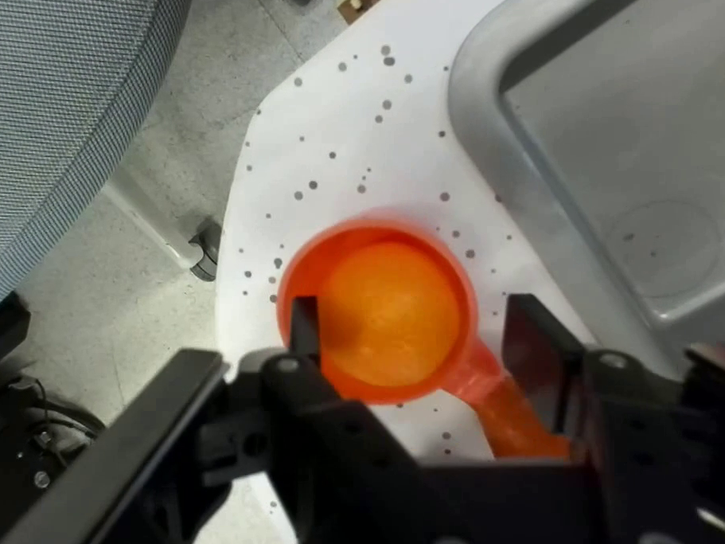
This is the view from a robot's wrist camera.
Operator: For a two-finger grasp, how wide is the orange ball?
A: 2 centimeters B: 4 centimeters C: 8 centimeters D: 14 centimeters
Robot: B
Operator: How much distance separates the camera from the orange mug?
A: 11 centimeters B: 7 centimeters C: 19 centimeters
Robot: C
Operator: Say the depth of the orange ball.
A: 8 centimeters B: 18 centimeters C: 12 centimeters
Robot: B
